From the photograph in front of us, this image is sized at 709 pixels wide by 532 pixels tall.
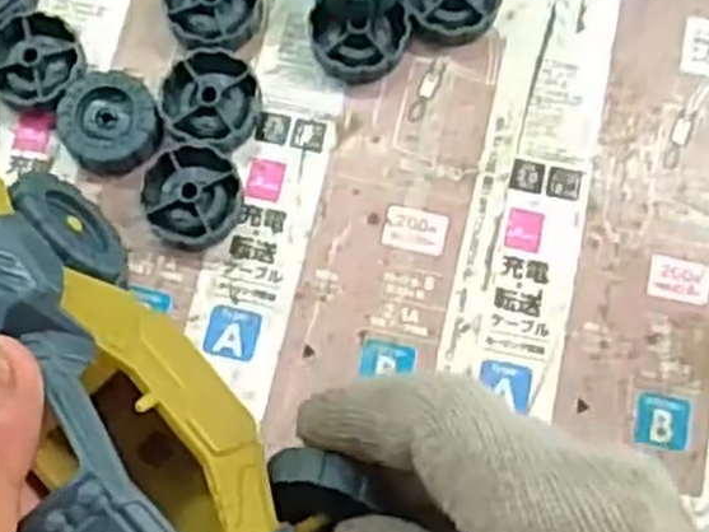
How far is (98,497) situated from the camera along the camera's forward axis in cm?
23.1

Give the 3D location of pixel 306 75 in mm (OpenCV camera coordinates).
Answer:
(-20, -74, 405)

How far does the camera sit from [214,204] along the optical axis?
15.01 inches

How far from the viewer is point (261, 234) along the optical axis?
15.17 inches

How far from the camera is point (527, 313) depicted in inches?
14.85

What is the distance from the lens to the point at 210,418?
0.275 meters

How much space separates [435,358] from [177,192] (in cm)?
11.7

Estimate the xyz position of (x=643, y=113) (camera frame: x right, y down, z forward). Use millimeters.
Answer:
(114, -58, 402)

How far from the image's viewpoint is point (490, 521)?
0.789 feet

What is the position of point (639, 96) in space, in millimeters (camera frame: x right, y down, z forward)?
(113, -66, 404)

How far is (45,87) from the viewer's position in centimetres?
39.7

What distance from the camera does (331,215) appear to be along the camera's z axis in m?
0.387

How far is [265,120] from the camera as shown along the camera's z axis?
401 millimetres
